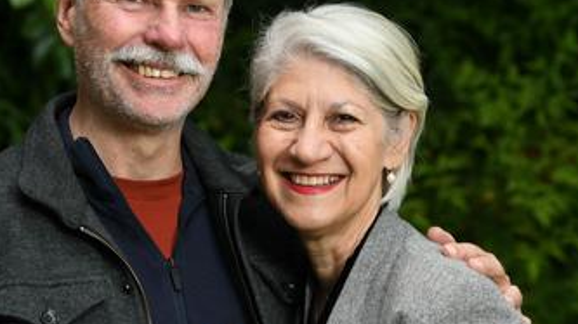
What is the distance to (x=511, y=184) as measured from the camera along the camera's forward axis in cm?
508

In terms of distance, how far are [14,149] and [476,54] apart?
167 inches

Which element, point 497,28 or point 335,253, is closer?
point 335,253

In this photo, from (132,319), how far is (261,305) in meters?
0.29

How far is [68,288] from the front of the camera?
2254mm

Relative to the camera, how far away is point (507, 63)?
5.89 meters

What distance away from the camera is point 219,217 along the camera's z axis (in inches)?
101

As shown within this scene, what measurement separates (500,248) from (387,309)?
2.84 m

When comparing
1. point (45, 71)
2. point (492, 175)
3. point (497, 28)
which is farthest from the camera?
point (497, 28)

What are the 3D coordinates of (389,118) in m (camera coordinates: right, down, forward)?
(0.18, -0.08, 2.50)

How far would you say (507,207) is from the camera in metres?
5.17

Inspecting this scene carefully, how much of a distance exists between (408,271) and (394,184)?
306 mm

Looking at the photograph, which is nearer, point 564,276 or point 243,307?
point 243,307

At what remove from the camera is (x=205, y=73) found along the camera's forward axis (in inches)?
97.3

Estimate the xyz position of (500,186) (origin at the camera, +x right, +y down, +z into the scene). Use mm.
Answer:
(786, 90, 5202)

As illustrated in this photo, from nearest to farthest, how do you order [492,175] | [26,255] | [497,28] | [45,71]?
[26,255]
[45,71]
[492,175]
[497,28]

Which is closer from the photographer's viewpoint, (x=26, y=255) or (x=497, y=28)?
(x=26, y=255)

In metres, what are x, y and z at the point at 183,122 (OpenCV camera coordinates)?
(-0.20, -0.07, 2.59)

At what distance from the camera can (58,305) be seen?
2.23 m

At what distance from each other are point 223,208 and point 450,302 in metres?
0.52

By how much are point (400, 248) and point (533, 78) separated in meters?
3.63

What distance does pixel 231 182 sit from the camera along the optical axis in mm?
2599

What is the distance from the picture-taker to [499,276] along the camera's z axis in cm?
248
